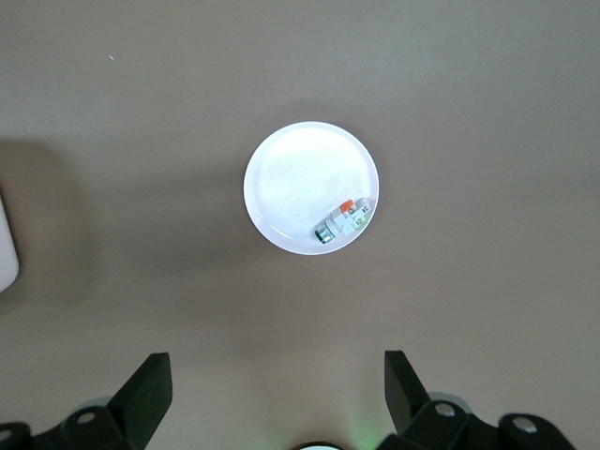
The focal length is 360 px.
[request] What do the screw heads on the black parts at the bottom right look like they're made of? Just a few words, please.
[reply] shiny metal
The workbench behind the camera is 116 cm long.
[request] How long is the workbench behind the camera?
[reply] The workbench behind the camera is 116 cm long.
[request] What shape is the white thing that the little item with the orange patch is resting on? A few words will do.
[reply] round, like a disc
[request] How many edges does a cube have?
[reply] A cube has 12 edges.
[request] The spot at pixel (x=460, y=302) or the spot at pixel (x=341, y=58), farther from camera?
[reply] the spot at pixel (x=460, y=302)
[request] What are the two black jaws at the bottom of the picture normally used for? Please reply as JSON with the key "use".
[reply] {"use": "gripping and picking up objects"}
